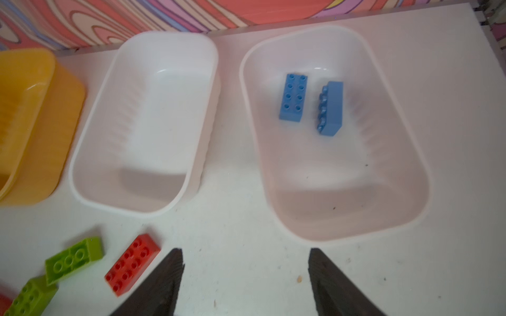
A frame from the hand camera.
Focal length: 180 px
If the robot exchanged the positions of the red lego near column 122, row 277 and the studs-up blue brick near column 294, row 93, would the studs-up blue brick near column 294, row 93 appear on the right or left of the red lego near column 122, row 277?
left
If every pixel's x is replaced by the image width minus x, which side of the studs-up blue brick near column 294, row 93 does the red lego near column 122, row 277 land on, left or right?
right
